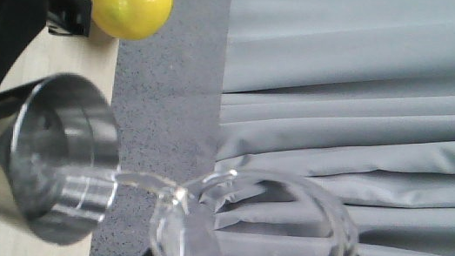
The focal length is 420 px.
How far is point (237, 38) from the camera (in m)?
0.74
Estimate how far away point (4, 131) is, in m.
0.10
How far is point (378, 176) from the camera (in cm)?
61.9
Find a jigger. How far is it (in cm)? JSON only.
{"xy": [39, 127], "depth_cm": 11.3}
